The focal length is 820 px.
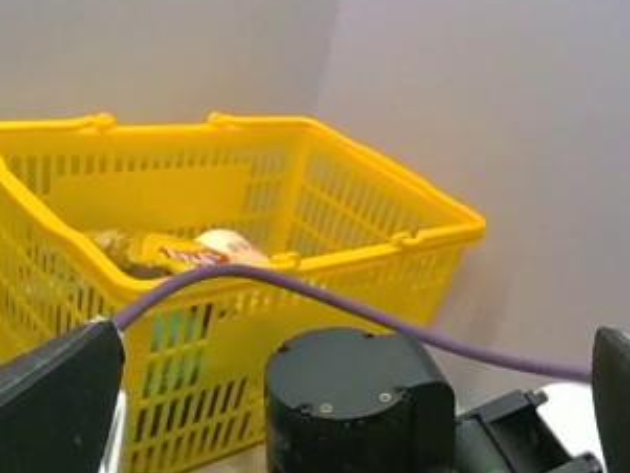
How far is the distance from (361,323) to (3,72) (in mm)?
420

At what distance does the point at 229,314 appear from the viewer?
0.685 m

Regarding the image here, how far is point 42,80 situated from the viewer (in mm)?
834

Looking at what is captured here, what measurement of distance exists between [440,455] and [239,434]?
50.7 centimetres

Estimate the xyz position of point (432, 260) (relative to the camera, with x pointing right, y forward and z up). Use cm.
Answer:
(12.3, 84.8, -2.5)

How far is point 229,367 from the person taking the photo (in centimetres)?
72.6

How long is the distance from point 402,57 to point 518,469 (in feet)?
2.481

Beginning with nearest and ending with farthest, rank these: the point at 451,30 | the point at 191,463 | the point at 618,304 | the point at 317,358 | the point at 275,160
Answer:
the point at 317,358, the point at 191,463, the point at 618,304, the point at 451,30, the point at 275,160

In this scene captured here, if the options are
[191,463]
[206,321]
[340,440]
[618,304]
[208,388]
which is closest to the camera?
[340,440]

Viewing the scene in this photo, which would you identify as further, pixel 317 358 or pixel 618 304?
pixel 618 304

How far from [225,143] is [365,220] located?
19.2 cm

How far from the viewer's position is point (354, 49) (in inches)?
42.50

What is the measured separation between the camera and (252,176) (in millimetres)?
1034

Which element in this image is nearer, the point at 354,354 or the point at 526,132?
the point at 354,354

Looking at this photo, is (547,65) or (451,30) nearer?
(547,65)

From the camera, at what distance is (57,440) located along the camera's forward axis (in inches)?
4.92

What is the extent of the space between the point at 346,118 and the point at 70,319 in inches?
21.06

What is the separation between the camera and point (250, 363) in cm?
74.3

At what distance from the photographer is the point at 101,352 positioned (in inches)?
5.67

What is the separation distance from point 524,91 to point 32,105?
0.528m

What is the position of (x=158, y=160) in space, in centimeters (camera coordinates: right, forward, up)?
(-17.3, 93.2, 8.6)

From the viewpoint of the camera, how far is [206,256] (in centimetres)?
87.8

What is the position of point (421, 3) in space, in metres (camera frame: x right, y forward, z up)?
(0.133, 0.994, 0.289)
